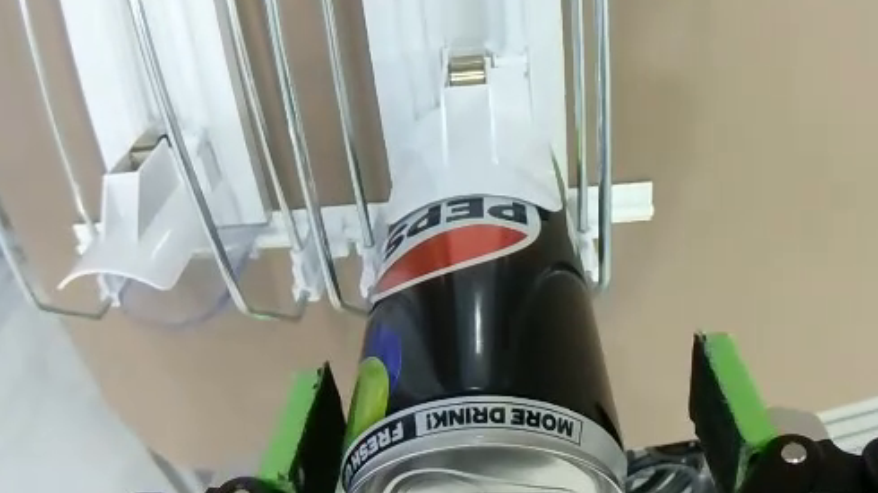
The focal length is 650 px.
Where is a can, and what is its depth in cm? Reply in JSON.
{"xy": [486, 467], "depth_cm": 10.4}
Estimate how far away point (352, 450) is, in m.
0.11
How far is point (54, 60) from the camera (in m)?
0.22
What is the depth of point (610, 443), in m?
0.11
